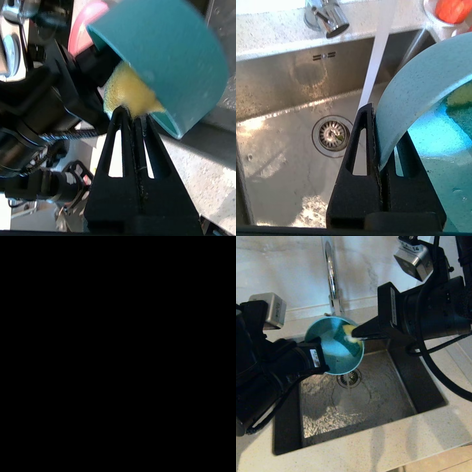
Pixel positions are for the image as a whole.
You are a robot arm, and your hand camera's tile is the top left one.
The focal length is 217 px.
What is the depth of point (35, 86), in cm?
19.7
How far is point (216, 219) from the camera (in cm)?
34.7
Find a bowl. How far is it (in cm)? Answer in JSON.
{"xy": [172, 57], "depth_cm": 12.3}
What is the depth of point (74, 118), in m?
0.21
